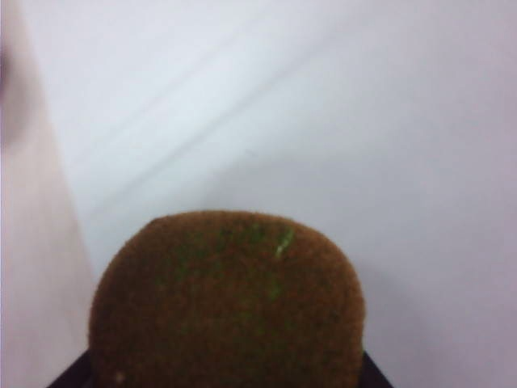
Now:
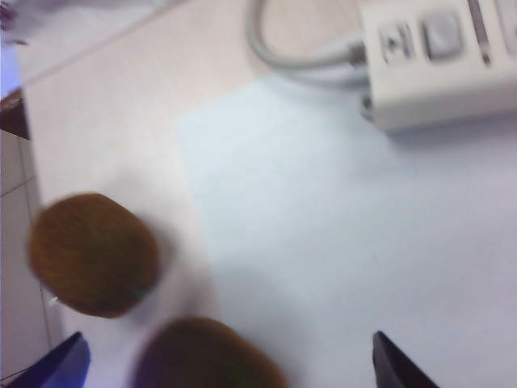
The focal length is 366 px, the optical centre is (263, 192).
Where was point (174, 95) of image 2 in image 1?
out of view
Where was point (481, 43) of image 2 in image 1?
out of view
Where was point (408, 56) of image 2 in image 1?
out of view
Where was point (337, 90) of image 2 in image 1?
out of view
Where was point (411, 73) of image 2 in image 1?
out of view
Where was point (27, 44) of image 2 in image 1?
out of view
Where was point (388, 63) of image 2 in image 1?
out of view
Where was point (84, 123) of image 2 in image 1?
out of view
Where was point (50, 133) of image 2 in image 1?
out of view
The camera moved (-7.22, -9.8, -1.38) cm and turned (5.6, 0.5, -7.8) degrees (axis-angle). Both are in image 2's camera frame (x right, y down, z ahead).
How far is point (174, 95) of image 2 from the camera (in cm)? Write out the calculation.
Match in image 1: out of view, so can't triangulate
Depth: about 24.3 cm
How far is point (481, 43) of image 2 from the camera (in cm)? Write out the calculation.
Match in image 1: out of view, so can't triangulate
Depth: about 15.3 cm
